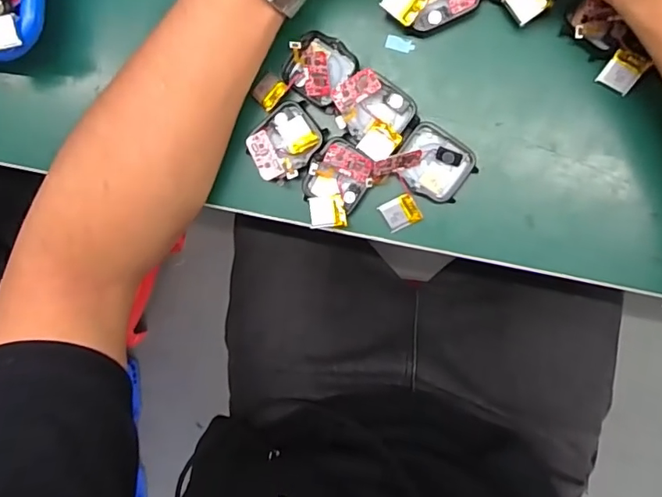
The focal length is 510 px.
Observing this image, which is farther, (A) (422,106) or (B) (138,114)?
(A) (422,106)

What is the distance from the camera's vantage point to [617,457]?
1003 millimetres

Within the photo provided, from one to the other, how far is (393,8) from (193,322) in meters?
0.99

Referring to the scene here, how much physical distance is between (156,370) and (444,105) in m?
1.03

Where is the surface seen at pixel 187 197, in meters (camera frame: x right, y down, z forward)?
(-0.087, -0.031, 0.307)

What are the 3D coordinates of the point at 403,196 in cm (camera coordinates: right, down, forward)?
(4.4, -3.2, 31.2)

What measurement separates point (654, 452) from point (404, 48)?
99.3 cm

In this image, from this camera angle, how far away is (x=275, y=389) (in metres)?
0.53

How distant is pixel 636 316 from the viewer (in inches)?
38.80

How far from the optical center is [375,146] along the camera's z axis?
30.5 centimetres

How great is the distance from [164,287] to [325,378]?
71.5 centimetres

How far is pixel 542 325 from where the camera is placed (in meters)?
0.55

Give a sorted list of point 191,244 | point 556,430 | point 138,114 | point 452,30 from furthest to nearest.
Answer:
point 191,244
point 556,430
point 452,30
point 138,114

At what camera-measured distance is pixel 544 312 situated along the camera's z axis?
0.55 m

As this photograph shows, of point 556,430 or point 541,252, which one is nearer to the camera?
point 541,252

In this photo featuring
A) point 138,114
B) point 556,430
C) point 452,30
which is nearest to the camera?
point 138,114

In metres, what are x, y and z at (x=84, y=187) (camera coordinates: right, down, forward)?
(-0.137, -0.034, 0.282)

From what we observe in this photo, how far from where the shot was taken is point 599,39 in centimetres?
29.0

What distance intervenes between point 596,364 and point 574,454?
0.10m

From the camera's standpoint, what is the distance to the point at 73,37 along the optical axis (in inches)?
14.02

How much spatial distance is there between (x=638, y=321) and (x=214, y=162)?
3.159 ft

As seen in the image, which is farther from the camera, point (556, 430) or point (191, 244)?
point (191, 244)

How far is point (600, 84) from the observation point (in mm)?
296
